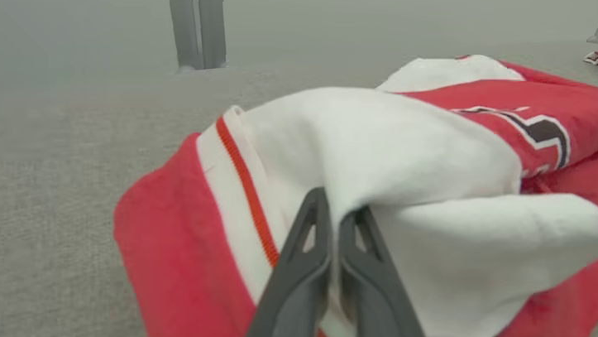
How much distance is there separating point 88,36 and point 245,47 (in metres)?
0.228

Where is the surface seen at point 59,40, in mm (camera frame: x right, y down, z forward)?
(-330, -177, 571)

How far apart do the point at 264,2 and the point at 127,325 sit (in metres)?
0.586

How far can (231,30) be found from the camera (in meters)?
0.654

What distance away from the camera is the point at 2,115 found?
27.9 centimetres

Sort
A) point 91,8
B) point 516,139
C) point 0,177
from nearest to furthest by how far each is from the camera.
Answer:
point 516,139 < point 0,177 < point 91,8

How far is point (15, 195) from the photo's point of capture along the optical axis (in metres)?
0.213

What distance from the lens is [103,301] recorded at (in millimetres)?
167

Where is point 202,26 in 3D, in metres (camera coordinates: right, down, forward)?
(-0.148, -0.220, 0.636)

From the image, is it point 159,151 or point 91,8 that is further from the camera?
point 91,8

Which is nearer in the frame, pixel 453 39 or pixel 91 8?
pixel 91 8

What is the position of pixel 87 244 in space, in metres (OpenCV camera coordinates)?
(-0.098, 0.035, 0.189)

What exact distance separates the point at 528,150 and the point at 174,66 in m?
0.608

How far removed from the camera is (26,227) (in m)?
0.196

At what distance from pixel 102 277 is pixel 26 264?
0.117 feet

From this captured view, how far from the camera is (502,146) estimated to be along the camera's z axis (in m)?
0.115

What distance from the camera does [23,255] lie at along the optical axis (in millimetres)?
182

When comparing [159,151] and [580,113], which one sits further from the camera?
[159,151]

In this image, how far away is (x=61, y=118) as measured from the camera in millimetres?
276

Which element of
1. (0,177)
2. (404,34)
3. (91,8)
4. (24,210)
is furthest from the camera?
(404,34)

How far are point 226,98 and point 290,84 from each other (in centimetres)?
5.9

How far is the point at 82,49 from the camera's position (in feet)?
1.931

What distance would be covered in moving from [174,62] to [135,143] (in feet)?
1.411
